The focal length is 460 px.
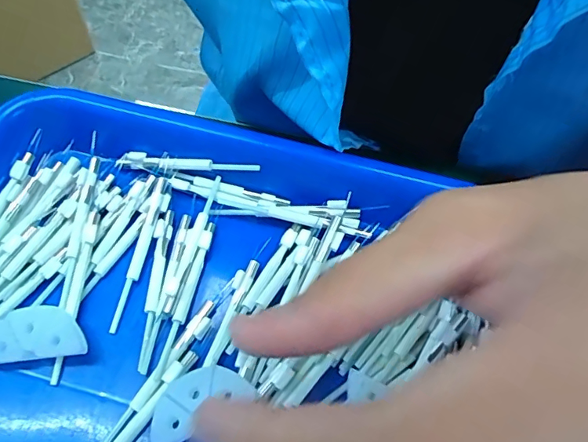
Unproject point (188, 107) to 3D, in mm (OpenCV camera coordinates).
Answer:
(-267, -287, 1160)

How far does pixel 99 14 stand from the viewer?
50.64 inches

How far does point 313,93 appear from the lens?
0.205 metres

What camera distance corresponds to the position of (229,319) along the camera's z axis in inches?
7.38

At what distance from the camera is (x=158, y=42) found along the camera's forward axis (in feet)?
4.120

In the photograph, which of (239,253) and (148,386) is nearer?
(148,386)

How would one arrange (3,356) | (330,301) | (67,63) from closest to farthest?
(330,301)
(3,356)
(67,63)

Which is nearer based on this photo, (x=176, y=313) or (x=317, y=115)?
(x=176, y=313)

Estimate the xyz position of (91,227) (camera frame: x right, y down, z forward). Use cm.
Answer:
(-8.7, 0.3, 19.5)

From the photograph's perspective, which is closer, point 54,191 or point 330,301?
point 330,301

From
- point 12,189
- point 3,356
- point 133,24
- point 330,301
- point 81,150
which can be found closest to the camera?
point 330,301

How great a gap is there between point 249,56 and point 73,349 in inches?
5.50

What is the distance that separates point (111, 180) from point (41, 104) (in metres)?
0.050

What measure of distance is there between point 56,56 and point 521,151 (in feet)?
3.947

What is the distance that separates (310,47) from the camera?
0.173 m

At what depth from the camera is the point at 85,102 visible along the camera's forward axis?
0.742 feet

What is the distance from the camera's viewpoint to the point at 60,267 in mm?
192

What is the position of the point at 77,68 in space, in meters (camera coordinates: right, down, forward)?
(-0.560, -0.392, 1.172)

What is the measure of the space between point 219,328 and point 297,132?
115 millimetres

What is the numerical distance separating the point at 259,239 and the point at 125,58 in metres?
1.180

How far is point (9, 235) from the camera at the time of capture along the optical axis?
193 mm

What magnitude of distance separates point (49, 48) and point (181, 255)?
113.5 centimetres

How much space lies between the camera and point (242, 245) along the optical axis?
0.206 m
